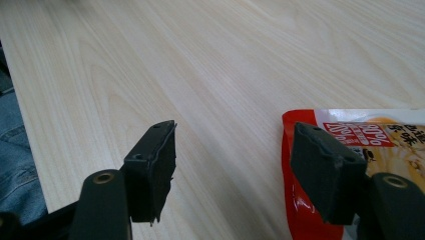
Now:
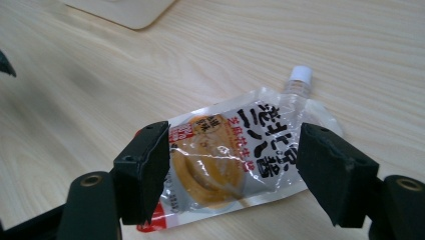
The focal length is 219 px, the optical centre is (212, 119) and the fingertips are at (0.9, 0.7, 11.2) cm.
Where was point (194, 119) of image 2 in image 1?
[380, 121]
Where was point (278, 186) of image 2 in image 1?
out of view
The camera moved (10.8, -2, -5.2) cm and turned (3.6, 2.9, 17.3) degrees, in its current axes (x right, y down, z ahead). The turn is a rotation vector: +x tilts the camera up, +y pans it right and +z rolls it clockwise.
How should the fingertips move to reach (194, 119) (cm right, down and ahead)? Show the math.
In image 1: (380, 121)
Lens distortion: small
Corrected for the turn = (380, 121) rotated by (-3.6, -2.9, -17.3) degrees = (358, 88)
Shift in x = 358 - 194 = 164 px
Pixels from centre = 358 - 212 = 146 px
Depth = (focal length * move right - pixels from centre * move ahead) / shift = (219 * 10.8 - 146 * (-5.2)) / 164 = (2365.2 - (-759.2)) / 164 = 3124.4 / 164 = 19.1 cm
Right of the camera = (x - centre x) * depth / focal length = (194 - 212) * 19.1 / 219 = -1.6 cm
Down from the camera = (y - centre y) * depth / focal length = (119 - 119) * 19.1 / 219 = 0.0 cm
From the fingertips = (right, down, depth) - fingertips = (-1.6, 0.0, 19.1) - (0.9, 0.7, 11.2) = (-2.5, -0.7, 7.9) cm
Between the fingers? no
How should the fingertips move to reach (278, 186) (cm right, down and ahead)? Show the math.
In image 1: out of view, so can't triangulate
Estimated depth: about 15.4 cm
Right of the camera = (x - centre x) * depth / focal length = (278 - 212) * 15.4 / 219 = 4.6 cm
Down from the camera = (y - centre y) * depth / focal length = (186 - 119) * 15.4 / 219 = 4.7 cm
From the fingertips = (right, down, depth) - fingertips = (4.6, 4.7, 15.4) - (0.9, 0.7, 11.2) = (3.7, 4.0, 4.2) cm
Between the fingers? no
